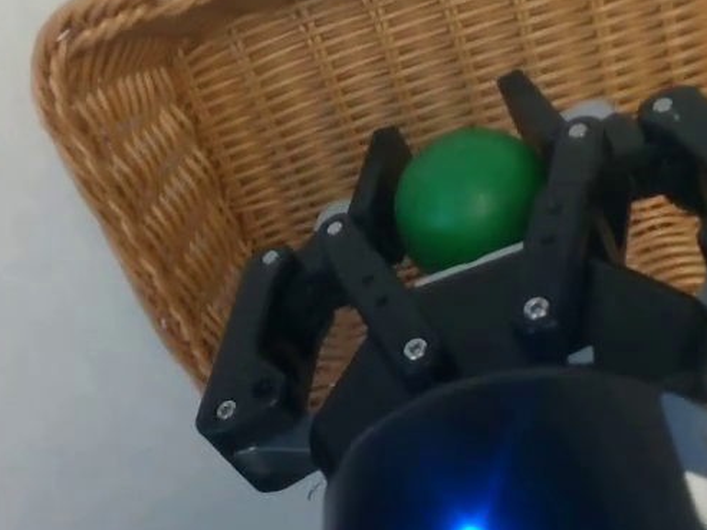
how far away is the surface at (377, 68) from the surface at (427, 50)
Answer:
0.020 meters
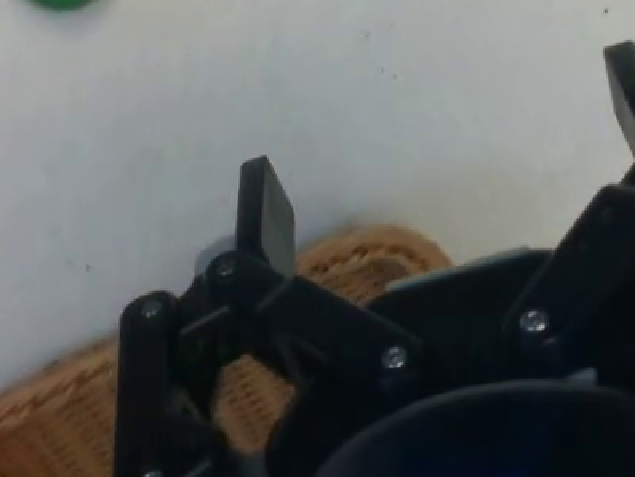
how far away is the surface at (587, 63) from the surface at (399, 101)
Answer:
0.087 meters
